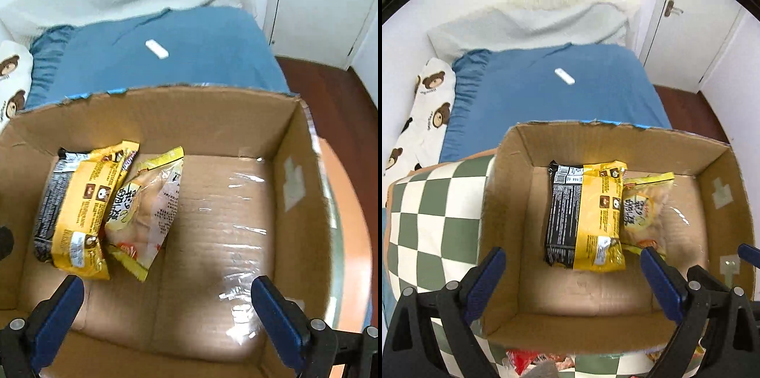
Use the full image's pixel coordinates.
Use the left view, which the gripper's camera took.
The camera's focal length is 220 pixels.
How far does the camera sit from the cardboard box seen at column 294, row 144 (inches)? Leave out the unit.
7.3
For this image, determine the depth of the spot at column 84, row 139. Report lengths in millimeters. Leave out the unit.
250
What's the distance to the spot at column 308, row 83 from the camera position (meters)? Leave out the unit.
1.337
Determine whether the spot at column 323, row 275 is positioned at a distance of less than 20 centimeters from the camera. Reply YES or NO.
YES.
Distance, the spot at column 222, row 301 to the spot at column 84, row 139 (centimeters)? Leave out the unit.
24.4
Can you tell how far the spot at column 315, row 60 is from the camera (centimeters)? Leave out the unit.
140.9
